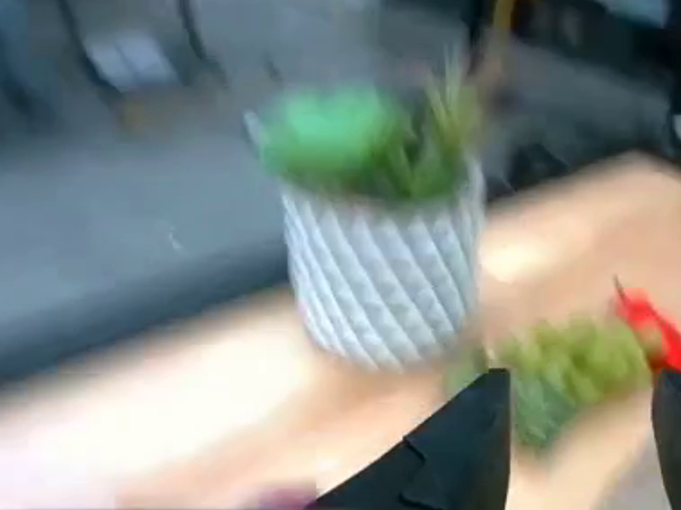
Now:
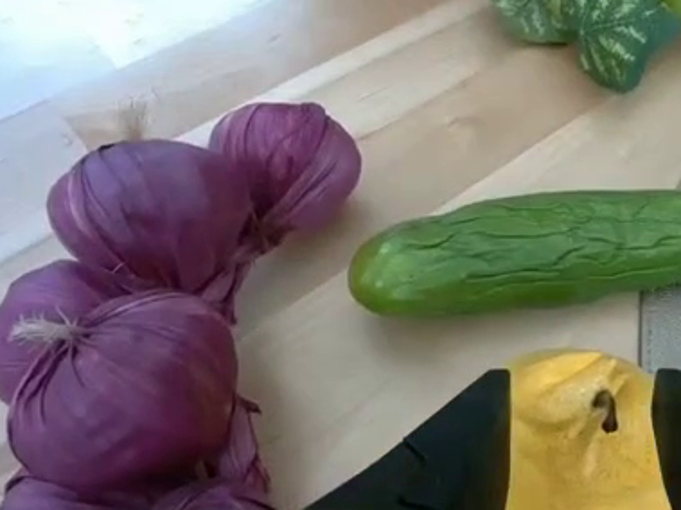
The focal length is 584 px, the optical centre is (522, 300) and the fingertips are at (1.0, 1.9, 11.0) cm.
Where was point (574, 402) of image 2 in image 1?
out of view
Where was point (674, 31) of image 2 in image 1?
[576, 410]
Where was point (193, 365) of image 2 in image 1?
out of view
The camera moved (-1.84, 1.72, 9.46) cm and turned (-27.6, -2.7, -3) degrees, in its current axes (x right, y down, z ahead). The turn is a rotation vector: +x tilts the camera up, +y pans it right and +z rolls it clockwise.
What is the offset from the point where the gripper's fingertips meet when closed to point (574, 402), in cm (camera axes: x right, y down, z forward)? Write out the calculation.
Same point in image 1: out of view, so can't triangulate
Estimated depth ≈ 13.2 cm
Right of the camera = (x - centre x) · depth / focal length = (574 - 522) · 13.2 / 584 = 1.2 cm
Down from the camera = (y - centre y) · depth / focal length = (402 - 300) · 13.2 / 584 = 2.3 cm
From the fingertips = (right, down, depth) - fingertips = (1.2, 2.3, 13.2) - (1.0, 1.9, 11.0) = (0.2, 0.4, 2.2) cm
Between the fingers? no
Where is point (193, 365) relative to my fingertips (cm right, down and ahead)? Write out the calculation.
Same point in image 1: out of view, so can't triangulate
Estimated depth ≈ 15.9 cm
Right of the camera = (x - centre x) · depth / focal length = (193 - 522) · 15.9 / 584 = -9.0 cm
Down from the camera = (y - centre y) · depth / focal length = (365 - 300) · 15.9 / 584 = 1.8 cm
From the fingertips = (right, down, depth) - fingertips = (-9.0, 1.8, 15.9) - (1.0, 1.9, 11.0) = (-10.0, -0.1, 4.9) cm
Between the fingers? no
